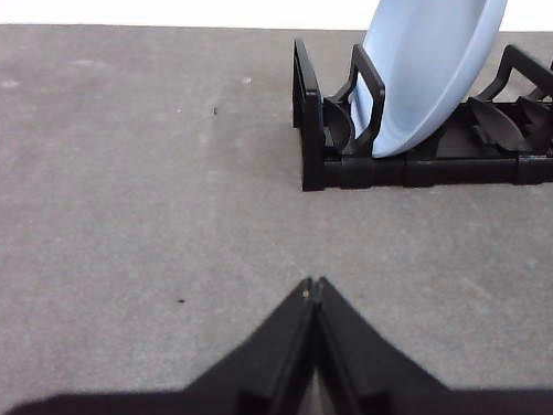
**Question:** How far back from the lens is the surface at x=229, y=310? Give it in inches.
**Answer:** 11 in

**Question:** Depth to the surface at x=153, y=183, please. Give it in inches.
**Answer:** 14 in

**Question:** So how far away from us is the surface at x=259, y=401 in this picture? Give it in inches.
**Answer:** 3 in

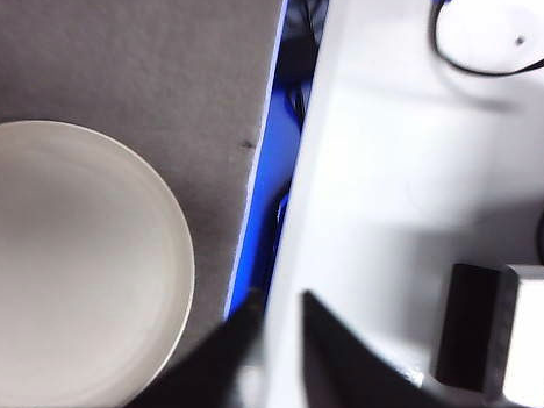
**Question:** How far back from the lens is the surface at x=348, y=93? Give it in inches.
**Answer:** 15 in

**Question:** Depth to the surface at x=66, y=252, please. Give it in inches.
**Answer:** 14 in

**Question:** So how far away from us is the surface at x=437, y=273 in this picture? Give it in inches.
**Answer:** 14 in

